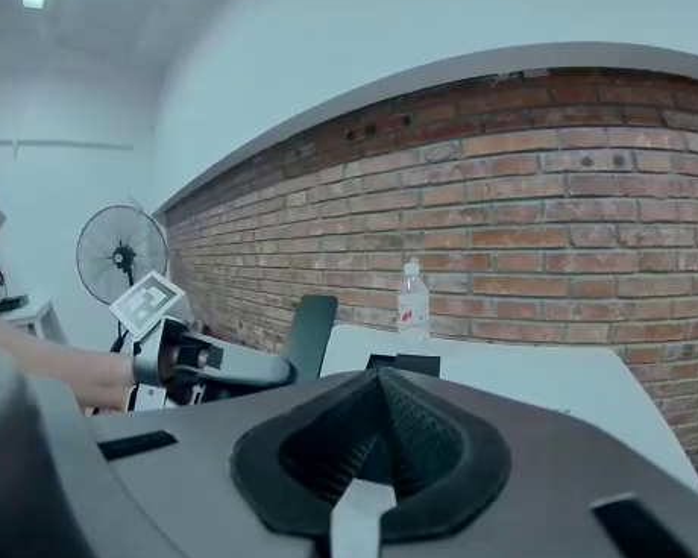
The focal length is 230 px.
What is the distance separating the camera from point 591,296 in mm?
368

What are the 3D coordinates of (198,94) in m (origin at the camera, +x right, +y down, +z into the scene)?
(-0.981, -1.107, 1.057)

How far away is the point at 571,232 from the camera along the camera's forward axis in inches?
14.79

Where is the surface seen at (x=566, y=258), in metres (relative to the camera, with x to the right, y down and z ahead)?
(0.498, -0.038, 0.392)

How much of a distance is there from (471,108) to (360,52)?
0.334 meters

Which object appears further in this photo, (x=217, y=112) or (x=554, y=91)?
(x=217, y=112)

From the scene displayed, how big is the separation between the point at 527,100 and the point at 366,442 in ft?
2.330

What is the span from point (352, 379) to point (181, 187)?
172.4cm

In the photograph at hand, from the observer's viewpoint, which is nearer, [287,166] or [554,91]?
[554,91]

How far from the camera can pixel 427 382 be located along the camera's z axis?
0.093 m

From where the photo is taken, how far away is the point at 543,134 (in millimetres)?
362

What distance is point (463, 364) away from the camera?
1.559ft

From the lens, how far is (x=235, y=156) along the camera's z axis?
90.1cm

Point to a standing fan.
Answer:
(122, 258)

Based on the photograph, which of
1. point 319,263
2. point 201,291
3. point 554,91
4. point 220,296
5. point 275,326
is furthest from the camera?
point 201,291

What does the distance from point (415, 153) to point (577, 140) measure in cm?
42.0

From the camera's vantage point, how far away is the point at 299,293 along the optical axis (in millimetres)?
925

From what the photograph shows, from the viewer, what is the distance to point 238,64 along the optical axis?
0.764 m
